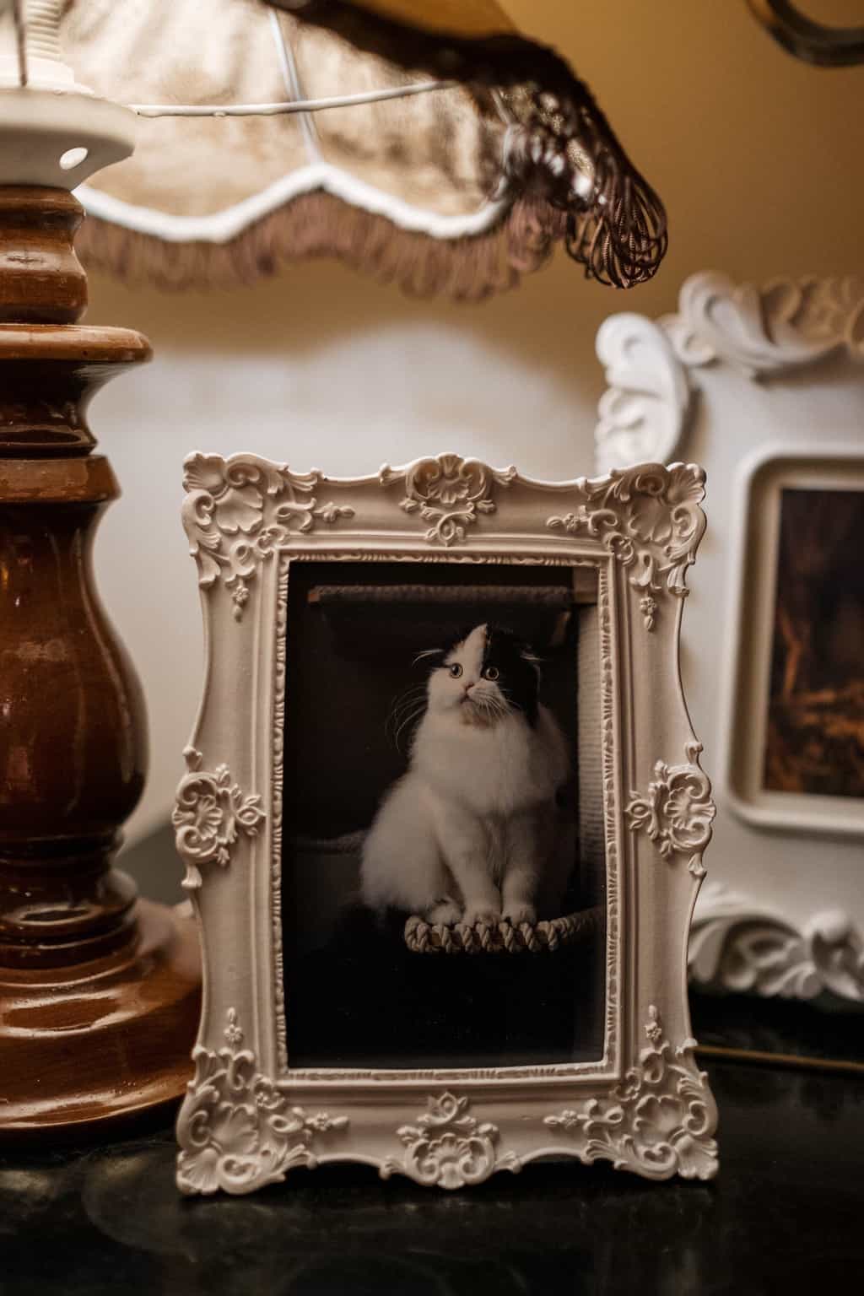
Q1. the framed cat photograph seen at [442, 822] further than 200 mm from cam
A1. Yes

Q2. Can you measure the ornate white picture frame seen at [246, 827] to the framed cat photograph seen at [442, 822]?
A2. Looks like 56 mm.

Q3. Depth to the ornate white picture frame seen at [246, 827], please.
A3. That's 587 mm.

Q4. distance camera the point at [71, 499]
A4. I'd say 613 mm.

